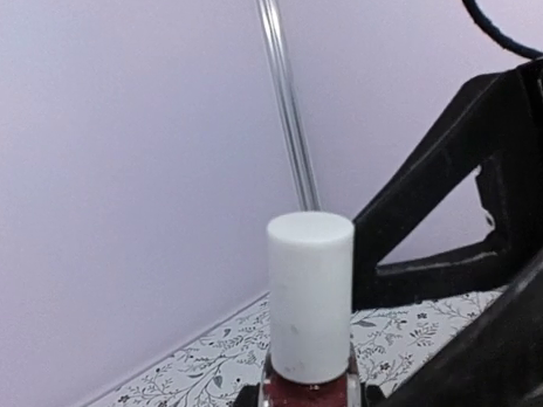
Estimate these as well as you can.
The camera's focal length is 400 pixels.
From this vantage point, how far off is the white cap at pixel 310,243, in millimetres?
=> 64 millimetres
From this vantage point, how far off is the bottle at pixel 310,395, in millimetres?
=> 71 millimetres
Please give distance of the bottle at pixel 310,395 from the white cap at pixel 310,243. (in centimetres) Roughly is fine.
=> 3 centimetres
